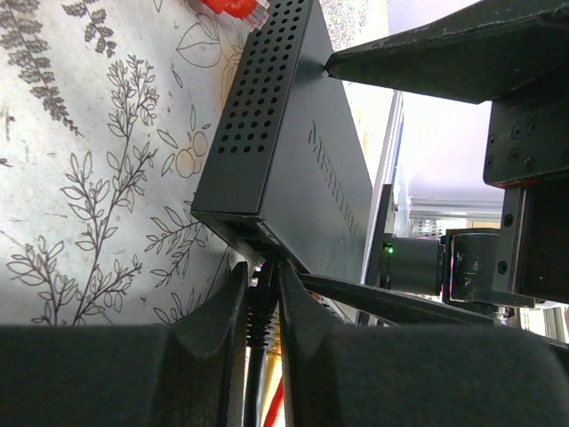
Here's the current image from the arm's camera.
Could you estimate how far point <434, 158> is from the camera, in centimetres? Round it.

71

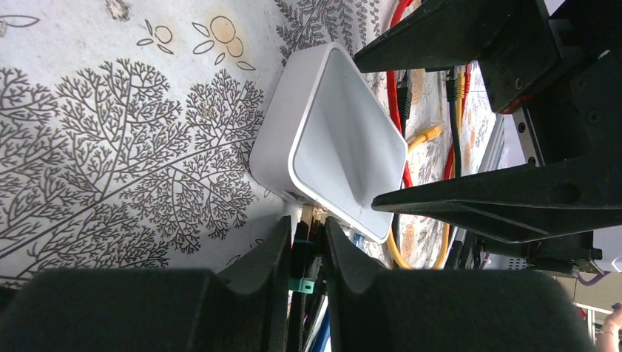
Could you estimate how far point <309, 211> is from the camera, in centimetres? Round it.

14

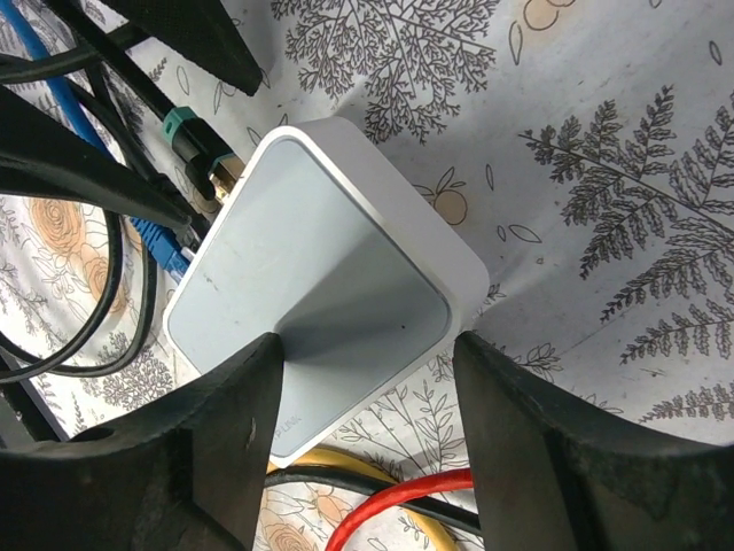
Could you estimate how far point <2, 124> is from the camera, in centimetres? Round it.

9

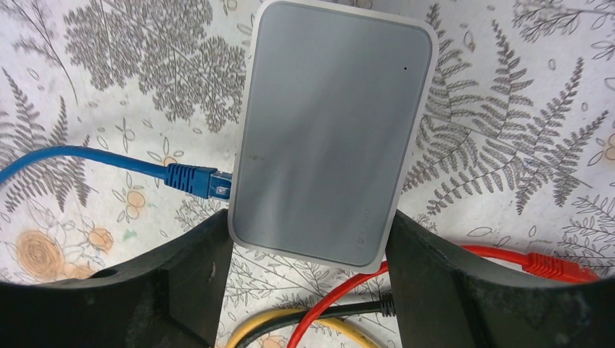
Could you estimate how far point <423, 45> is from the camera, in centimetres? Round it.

11

